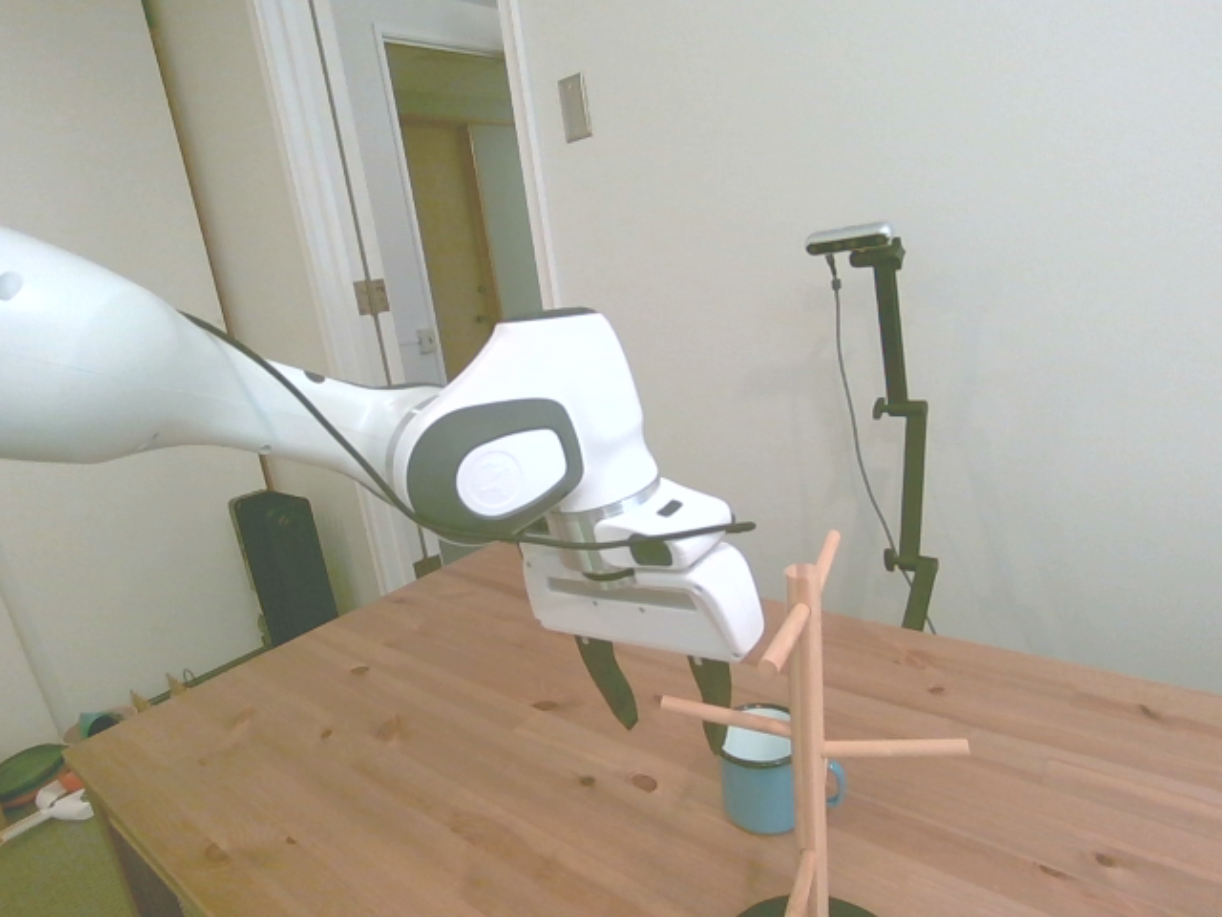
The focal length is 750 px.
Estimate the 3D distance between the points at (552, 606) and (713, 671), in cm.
14.0
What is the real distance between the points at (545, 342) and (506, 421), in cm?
6.0
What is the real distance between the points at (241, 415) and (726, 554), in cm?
32.3
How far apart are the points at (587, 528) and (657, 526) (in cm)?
4.9
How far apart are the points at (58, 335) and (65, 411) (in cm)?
3.5
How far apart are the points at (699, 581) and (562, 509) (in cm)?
10.4
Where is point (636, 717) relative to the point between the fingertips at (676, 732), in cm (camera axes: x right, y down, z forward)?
-3.1, -0.3, 2.6
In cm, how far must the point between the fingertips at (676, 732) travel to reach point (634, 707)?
4.2
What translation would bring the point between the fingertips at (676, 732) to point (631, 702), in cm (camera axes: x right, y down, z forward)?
-3.6, -1.8, 2.1
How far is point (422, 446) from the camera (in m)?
0.43
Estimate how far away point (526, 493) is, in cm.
45.0
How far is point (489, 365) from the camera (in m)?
0.46
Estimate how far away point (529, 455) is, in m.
0.45
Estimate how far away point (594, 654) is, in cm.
60.3
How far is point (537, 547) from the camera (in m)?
0.59
